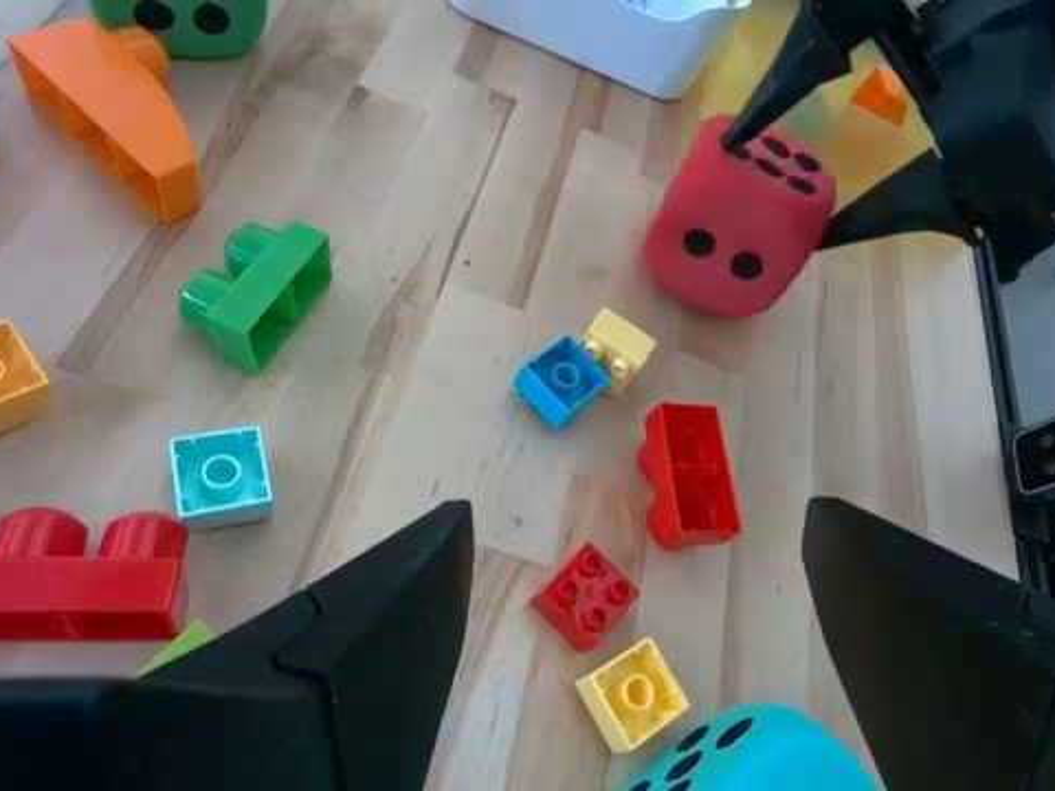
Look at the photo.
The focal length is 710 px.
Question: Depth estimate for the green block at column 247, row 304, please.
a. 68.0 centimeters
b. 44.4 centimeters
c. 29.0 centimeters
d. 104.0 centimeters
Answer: c

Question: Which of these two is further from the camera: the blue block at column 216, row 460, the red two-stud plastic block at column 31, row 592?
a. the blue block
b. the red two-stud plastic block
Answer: a

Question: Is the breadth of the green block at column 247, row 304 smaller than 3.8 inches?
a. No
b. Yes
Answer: b

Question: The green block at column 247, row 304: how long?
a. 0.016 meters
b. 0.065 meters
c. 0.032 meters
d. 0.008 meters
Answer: b

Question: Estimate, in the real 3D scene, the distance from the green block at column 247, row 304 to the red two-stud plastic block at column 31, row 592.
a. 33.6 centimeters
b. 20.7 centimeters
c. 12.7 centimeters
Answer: c

